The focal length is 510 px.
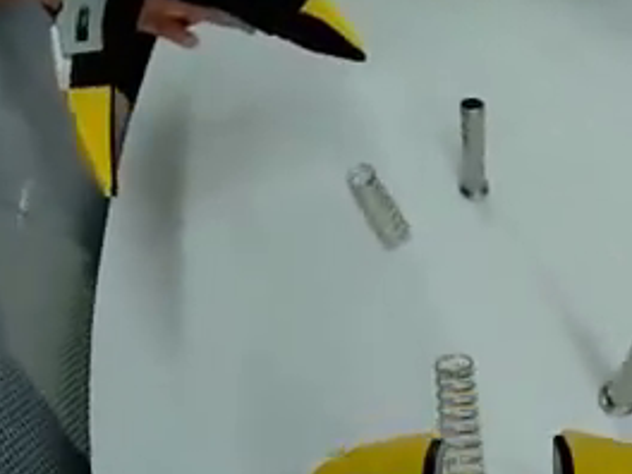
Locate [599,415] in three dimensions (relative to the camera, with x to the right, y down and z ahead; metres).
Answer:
(0.106, 0.072, 0.166)

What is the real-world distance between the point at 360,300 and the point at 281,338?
41mm

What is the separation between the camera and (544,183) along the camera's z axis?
0.25 m

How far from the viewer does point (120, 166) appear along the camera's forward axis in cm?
36.1

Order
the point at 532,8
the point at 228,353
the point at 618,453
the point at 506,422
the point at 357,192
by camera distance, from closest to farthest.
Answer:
the point at 618,453, the point at 506,422, the point at 228,353, the point at 357,192, the point at 532,8

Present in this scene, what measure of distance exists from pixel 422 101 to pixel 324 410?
0.22m

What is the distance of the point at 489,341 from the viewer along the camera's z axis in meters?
0.20

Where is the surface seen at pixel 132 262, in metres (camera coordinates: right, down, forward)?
(-0.111, 0.015, 0.289)

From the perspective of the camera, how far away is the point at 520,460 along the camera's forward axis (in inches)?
6.51

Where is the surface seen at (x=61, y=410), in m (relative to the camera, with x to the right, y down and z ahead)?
(-0.152, 0.094, 0.251)

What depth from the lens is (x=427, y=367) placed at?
0.20 meters

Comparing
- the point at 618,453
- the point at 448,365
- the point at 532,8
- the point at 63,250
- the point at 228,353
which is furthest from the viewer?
the point at 532,8

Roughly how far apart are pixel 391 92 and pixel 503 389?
22.7 cm

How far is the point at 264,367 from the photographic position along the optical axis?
0.728 ft

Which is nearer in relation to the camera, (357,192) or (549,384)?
(549,384)

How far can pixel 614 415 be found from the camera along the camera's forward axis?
0.16m

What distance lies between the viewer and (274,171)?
0.31 metres

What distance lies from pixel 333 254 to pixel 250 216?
0.200 feet

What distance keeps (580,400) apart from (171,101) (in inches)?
14.58

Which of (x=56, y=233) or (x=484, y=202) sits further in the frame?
(x=56, y=233)

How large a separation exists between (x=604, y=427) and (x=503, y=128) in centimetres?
19.4

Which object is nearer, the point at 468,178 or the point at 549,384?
the point at 549,384

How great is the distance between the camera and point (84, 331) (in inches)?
11.65
